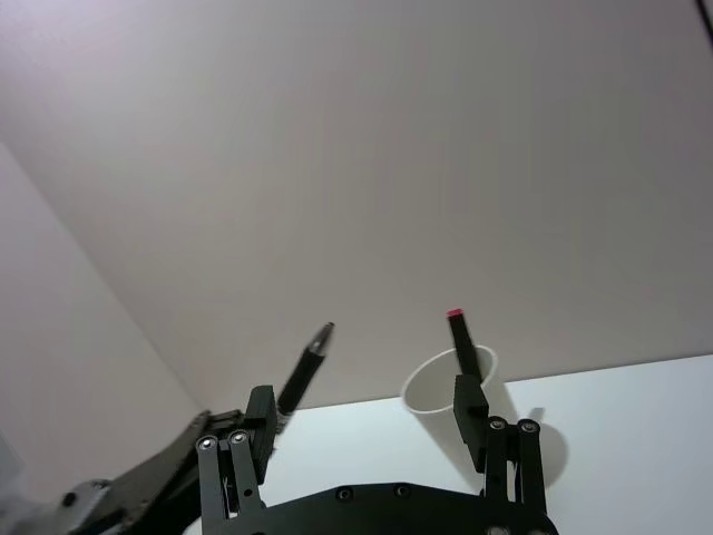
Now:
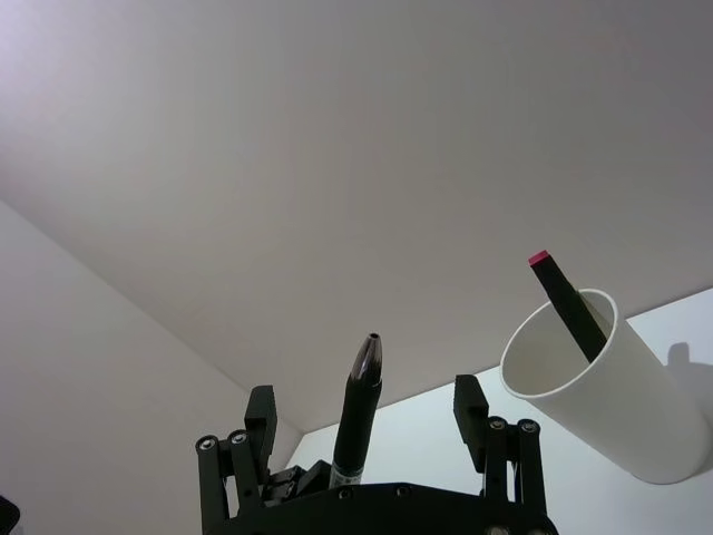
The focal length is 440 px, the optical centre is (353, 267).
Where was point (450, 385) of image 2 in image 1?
[358, 403]
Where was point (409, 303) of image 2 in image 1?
[344, 323]
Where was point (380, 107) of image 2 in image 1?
[370, 159]
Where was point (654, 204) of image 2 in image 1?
[549, 298]
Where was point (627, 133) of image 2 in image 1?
[542, 240]
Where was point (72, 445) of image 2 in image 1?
out of view
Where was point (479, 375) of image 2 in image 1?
[385, 400]
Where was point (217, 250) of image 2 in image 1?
[189, 228]
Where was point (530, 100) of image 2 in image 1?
[482, 194]
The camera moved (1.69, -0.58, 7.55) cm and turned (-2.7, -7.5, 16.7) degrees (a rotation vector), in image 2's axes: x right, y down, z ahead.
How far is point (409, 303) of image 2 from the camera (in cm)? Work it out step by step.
Match in image 1: (344, 323)
Lens distortion: small
With the camera's turn undone = (344, 323) rotated by (2.7, 7.5, -16.7) degrees = (414, 295)
Shift in y = 295 − 303 = -8 px, too small to triangulate
Estimated depth ≈ 52.9 cm
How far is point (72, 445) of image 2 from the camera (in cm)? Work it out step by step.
Match in image 1: out of view, so can't triangulate
Estimated depth ≈ 66.5 cm
